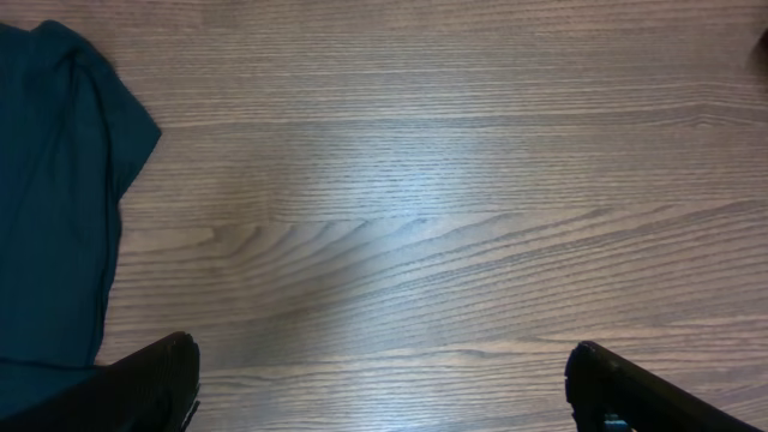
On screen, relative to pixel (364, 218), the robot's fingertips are lower.
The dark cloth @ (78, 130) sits 12.8 inches from the gripper's fingertips.
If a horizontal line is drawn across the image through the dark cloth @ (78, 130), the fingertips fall below it.
